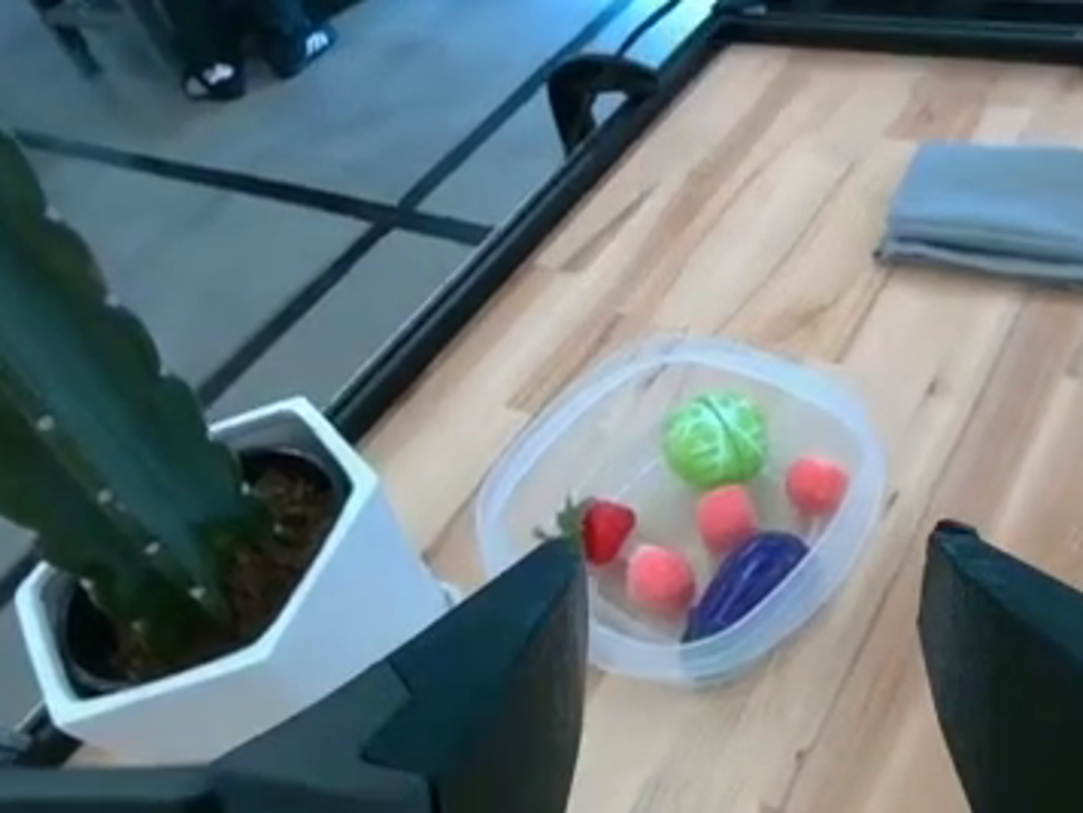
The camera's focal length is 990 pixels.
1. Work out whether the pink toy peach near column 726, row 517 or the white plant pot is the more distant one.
The pink toy peach.
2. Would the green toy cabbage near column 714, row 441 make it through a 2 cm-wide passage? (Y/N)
N.
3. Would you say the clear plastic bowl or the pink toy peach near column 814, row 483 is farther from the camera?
The clear plastic bowl.
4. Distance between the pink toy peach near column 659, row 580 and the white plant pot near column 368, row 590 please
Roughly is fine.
14 cm.
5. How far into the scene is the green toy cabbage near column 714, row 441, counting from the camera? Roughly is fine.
47 cm.
